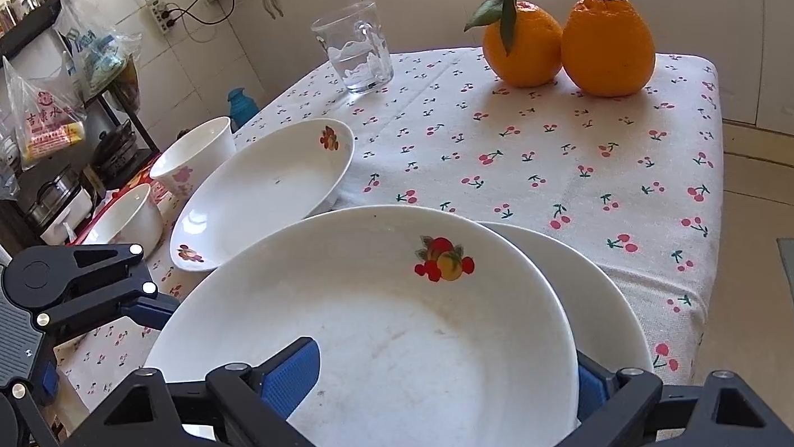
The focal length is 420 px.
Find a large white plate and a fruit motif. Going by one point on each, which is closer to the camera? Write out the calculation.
Large white plate: at (603, 321), depth ≈ 14.3 cm
Fruit motif: at (444, 260), depth ≈ 16.6 cm
Compare the depths: 14.3 < 16.6
Closer to the camera: large white plate
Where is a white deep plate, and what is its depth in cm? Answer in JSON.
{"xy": [456, 367], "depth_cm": 14.9}
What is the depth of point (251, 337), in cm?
17.0
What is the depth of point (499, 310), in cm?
14.7
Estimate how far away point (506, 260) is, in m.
0.15
